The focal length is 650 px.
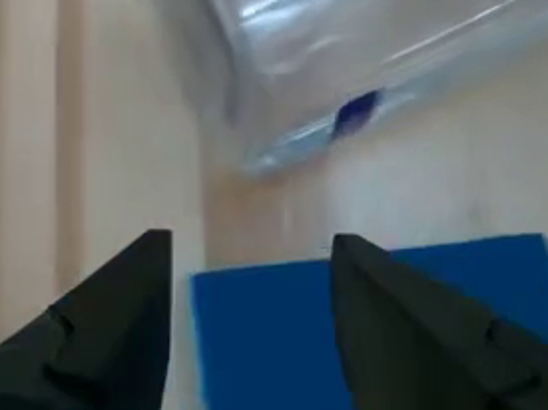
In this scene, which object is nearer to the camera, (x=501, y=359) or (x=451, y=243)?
(x=501, y=359)

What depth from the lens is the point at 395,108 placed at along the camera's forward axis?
0.213 metres

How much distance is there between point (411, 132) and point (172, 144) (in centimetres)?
7.6

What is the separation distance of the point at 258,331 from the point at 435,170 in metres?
0.077

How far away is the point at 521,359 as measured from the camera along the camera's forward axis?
0.069 meters

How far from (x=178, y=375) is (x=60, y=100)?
8.9 cm

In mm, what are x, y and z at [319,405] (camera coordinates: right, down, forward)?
(11, 54, 183)

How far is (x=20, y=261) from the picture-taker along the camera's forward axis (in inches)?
7.17

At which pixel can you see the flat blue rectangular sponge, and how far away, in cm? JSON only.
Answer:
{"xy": [275, 365], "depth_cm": 18.3}

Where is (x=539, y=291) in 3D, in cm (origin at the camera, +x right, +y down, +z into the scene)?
(7.4, 2.4, 19.6)

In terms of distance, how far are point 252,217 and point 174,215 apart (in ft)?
0.077

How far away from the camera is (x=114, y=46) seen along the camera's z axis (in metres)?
0.197

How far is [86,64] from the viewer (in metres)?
0.194

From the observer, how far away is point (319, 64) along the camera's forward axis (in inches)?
5.42

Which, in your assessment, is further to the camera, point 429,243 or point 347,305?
point 429,243

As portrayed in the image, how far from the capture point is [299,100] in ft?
0.456

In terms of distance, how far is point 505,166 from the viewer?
0.217 metres

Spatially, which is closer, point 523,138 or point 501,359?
point 501,359
